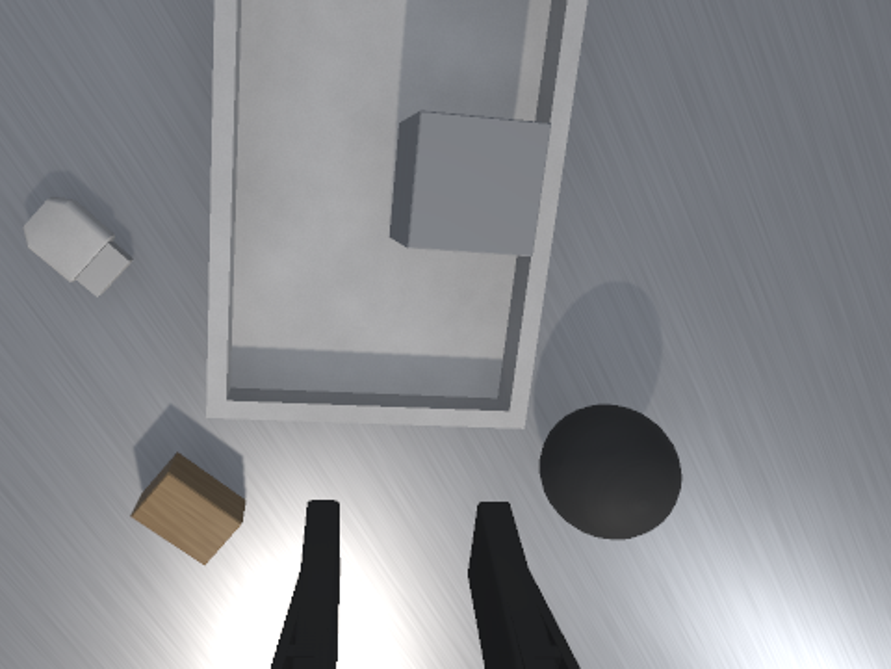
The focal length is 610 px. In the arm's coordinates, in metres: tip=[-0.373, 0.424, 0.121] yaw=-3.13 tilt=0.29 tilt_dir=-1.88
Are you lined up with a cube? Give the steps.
Cube: pixel (468, 183)
Going straight down, the gripper lands at: (346, 340)
Gap right in the picture ≈ 0.038 m
Gap up in the picture ≈ 0.067 m
Picture right, in the arm's axes = (cos(yaw), sin(yaw)) = (cos(-3.13), sin(-3.13)) = (-1.000, -0.012)
Picture up, in the arm's axes = (-sin(yaw), cos(yaw)) = (0.012, -1.000)
Move = gap right · picture right + gap up · picture up = 0.038 · (-1.000, -0.012) + 0.067 · (0.012, -1.000) = (-0.037, -0.067) m
Goal = tip + move = (-0.373, 0.424) + (-0.037, -0.067) = (-0.410, 0.357) m
Distance to move = √((-0.037)² + (-0.067)²) = 0.077 m
Lined up (within 0.02 m)? 0.077 ≥ 0.02, so no
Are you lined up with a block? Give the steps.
Block: pixel (190, 510)
Going straight down, the gripper lands at: (346, 340)
Gap right in the picture ≈ -0.067 m
Gap up in the picture ≈ -0.067 m
Picture right, in the arm's axes = (cos(yaw), sin(yaw)) = (cos(-3.13), sin(-3.13)) = (-1.000, -0.012)
Picture up, in the arm's axes = (-sin(yaw), cos(yaw)) = (0.012, -1.000)
Move = gap right · picture right + gap up · picture up = -0.067 · (-1.000, -0.012) + (-0.067) · (0.012, -1.000) = (0.066, 0.068) m
Goal = tip + move = (-0.373, 0.424) + (0.066, 0.068) = (-0.307, 0.492) m
Distance to move = √(0.066² + 0.068²) = 0.095 m
Lined up (within 0.02 m)? 0.095 ≥ 0.02, so no
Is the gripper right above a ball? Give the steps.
Ball: pixel (609, 471)
Going straight down, the gripper lands at: (346, 340)
Gap right in the picture ≈ 0.100 m
Gap up in the picture ≈ -0.041 m
Picture right, in the arm's axes = (cos(yaw), sin(yaw)) = (cos(-3.13), sin(-3.13)) = (-1.000, -0.012)
Picture up, in the arm's axes = (-sin(yaw), cos(yaw)) = (0.012, -1.000)
Move = gap right · picture right + gap up · picture up = 0.100 · (-1.000, -0.012) + (-0.041) · (0.012, -1.000) = (-0.100, 0.040) m
Goal = tip + move = (-0.373, 0.424) + (-0.100, 0.040) = (-0.473, 0.464) m
Distance to move = √((-0.100)² + 0.040²) = 0.108 m
Lined up (within 0.02 m)? 0.108 ≥ 0.02, so no
